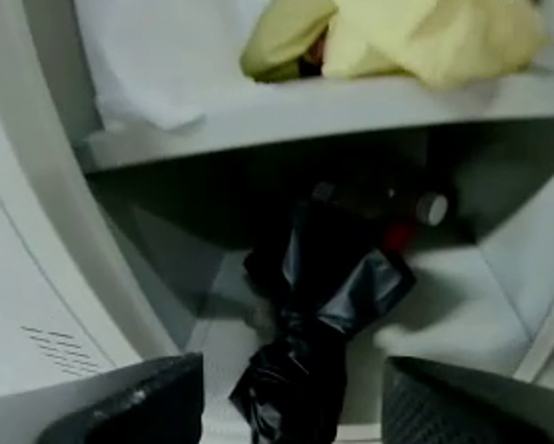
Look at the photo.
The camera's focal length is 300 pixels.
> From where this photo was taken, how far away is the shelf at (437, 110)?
12.8 cm.
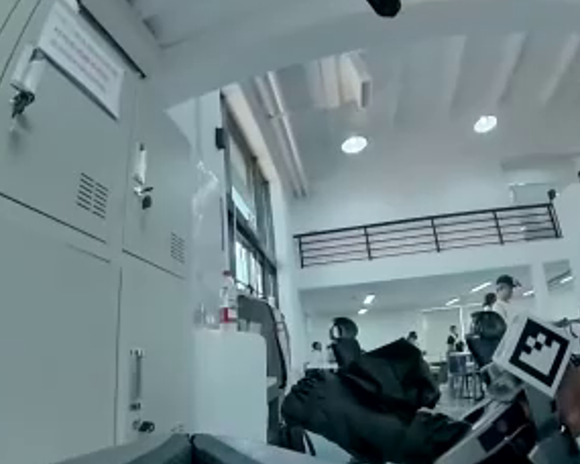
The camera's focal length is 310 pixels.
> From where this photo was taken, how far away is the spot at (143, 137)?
65.7 cm.
